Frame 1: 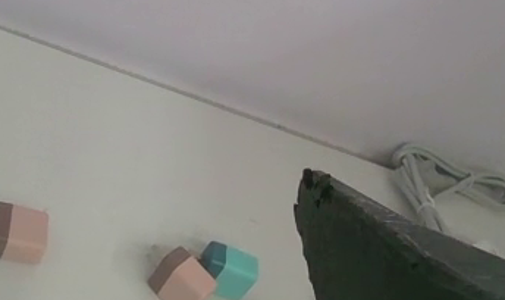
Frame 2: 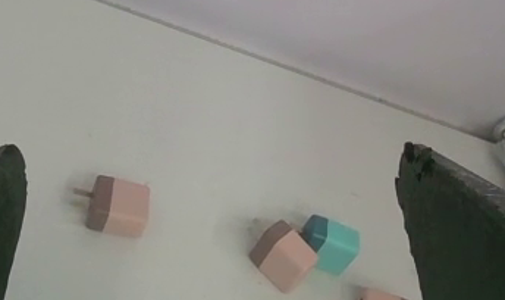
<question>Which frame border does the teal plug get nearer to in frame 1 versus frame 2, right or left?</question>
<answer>Left</answer>
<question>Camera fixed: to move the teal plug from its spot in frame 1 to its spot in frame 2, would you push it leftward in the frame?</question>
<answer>No</answer>
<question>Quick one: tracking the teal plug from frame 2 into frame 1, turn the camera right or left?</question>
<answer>Left</answer>
